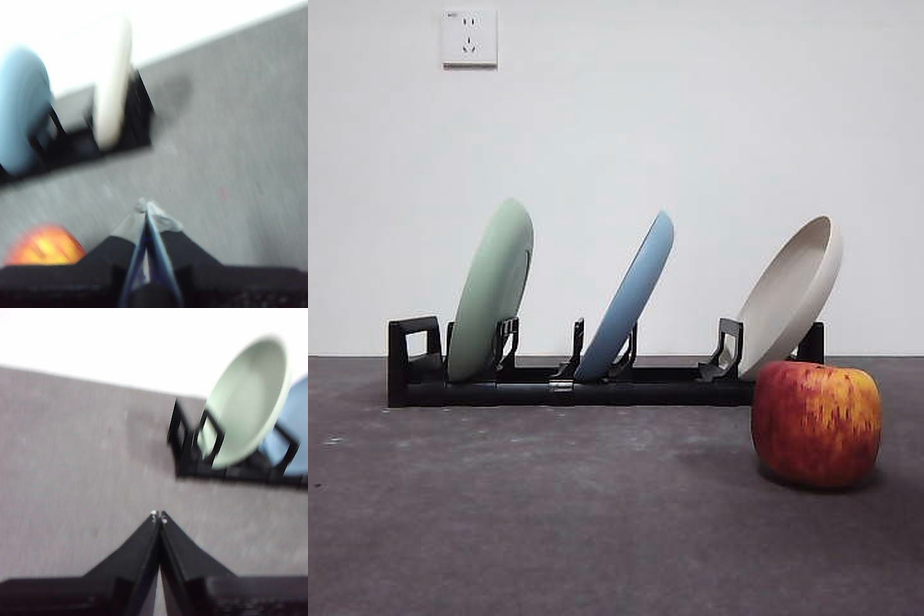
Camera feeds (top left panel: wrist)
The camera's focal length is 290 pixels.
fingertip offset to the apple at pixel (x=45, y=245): Left by 92 millimetres, down by 101 millimetres and forward by 100 millimetres
